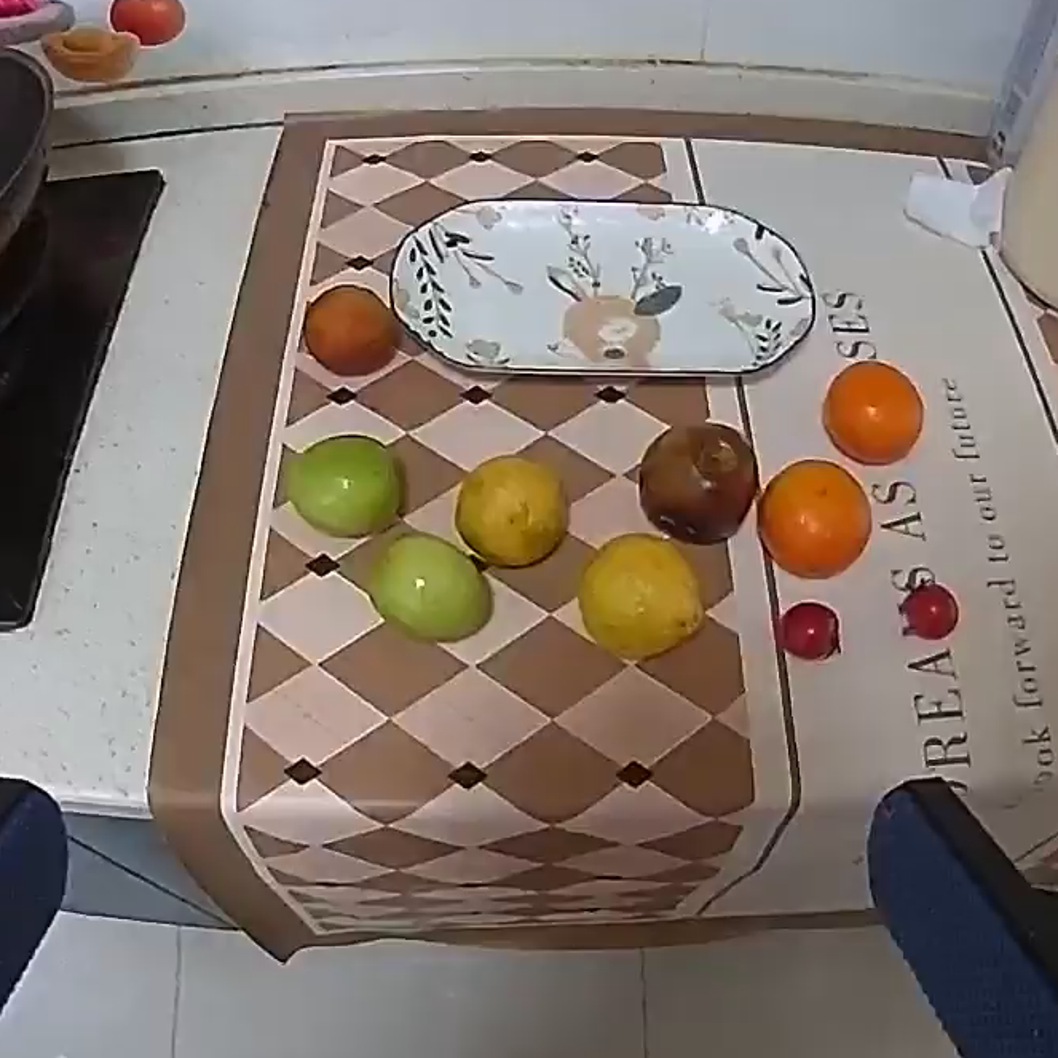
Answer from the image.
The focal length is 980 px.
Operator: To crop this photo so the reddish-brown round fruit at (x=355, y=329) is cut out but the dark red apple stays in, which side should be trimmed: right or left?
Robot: left
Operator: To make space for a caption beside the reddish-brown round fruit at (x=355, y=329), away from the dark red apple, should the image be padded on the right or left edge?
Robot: left
